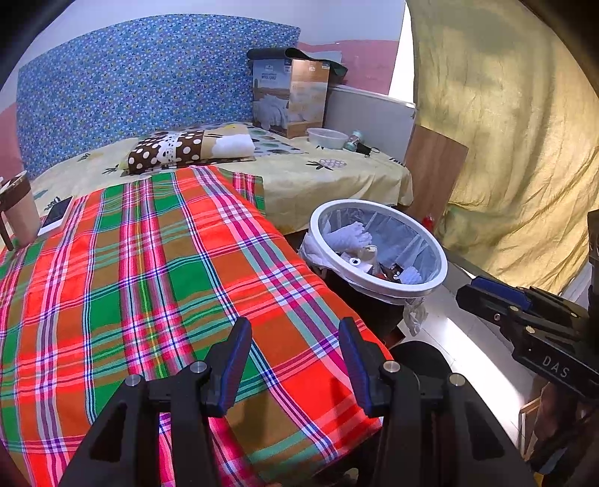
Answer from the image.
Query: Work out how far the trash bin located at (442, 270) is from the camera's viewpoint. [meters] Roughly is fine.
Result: The trash bin located at (442, 270) sits about 0.31 m away.
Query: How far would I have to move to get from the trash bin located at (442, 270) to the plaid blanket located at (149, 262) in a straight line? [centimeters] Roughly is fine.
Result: 41 cm
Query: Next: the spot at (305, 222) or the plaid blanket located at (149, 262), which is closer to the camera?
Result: The closer one is the plaid blanket located at (149, 262).
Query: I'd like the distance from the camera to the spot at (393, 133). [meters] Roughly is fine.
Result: It's 0.99 m away.
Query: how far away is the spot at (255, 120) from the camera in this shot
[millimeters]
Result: It's 1321 mm away.
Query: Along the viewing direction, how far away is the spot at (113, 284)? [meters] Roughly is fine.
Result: Roughly 0.20 m from the viewpoint.
